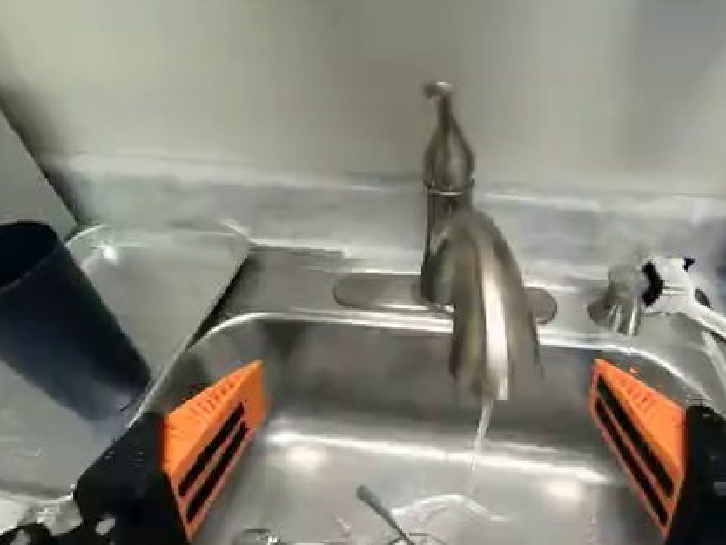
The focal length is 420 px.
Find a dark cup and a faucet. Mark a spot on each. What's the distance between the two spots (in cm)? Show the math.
Dark cup: pixel (33, 319), depth ≈ 29.0 cm
Faucet: pixel (493, 303), depth ≈ 22.2 cm
Gap in the image plane ≈ 31.3 cm
Depth gap = 29.0 - 22.2 = 6.8 cm
Straight-line distance = √(gap in the image plane² + depth gap²) = √(31.3² + 6.8²) = 32.0 cm
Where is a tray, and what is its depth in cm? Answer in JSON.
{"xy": [183, 281], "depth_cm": 51.0}
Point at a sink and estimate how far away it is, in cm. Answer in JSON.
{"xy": [573, 542], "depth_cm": 48.1}
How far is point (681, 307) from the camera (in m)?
0.460
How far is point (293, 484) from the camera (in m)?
0.527
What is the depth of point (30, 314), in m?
0.286
